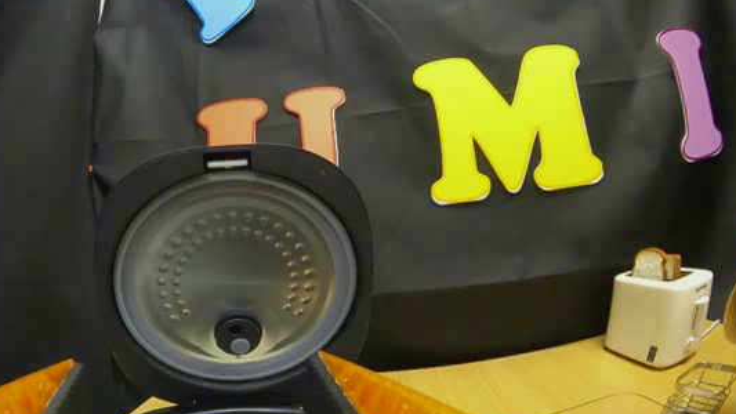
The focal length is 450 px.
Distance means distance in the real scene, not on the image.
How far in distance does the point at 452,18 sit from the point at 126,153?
0.793m

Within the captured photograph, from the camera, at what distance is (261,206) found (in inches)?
12.34

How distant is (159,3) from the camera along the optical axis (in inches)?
37.07

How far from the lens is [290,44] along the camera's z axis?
87.2 cm

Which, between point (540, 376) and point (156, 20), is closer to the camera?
point (540, 376)

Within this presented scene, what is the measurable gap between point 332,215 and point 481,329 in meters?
0.592

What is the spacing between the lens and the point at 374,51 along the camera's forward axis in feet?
2.719

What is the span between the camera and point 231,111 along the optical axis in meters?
0.882

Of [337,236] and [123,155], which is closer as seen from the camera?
[337,236]

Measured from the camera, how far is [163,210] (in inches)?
11.38

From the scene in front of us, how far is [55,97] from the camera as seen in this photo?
31.28 inches

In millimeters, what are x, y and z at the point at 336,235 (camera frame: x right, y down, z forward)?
(-24, 24, 333)

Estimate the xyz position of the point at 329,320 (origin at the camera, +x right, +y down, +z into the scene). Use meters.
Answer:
(-0.028, 0.108, 0.360)

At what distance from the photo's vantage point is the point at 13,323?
0.656 meters

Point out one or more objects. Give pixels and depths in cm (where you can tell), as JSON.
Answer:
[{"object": "wire rack", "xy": [695, 402]}, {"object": "wooden table", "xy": [522, 389], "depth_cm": 63.6}, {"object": "white toaster", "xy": [657, 313]}]

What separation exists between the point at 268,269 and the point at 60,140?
806 millimetres

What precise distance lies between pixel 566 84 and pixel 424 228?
41.2 centimetres

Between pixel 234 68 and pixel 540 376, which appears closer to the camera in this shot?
pixel 540 376
